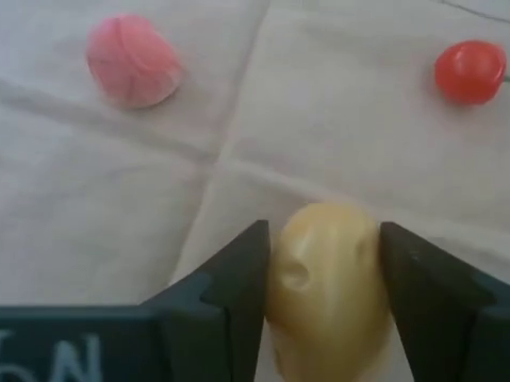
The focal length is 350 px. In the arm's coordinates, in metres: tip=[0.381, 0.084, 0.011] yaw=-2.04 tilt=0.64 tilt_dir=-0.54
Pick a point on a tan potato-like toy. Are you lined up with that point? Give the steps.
Tan potato-like toy: at (325, 278)
Spot straight below the gripper: (323, 246)
Gap right in the image: about -0.002 m
Gap up in the image: about -0.010 m
Image right, in the arm's axes = (cos(yaw), sin(yaw)) = (cos(-2.04), sin(-2.04)) = (-0.452, -0.892)
Image up, in the arm's axes = (-sin(yaw), cos(yaw)) = (0.892, -0.452)
Move = gap right * image right + gap up * image up = -0.002 * (-0.452, -0.892) + (-0.010) * (0.892, -0.452) = (-0.008, 0.006) m
Target = tip + move = (0.381, 0.084) + (-0.008, 0.006) = (0.373, 0.090) m
Length of the move = sqrt((-0.008)^2 + 0.006^2) = 0.010 m
Lined up (within 0.02 m)? 0.010 < 0.02, so yes
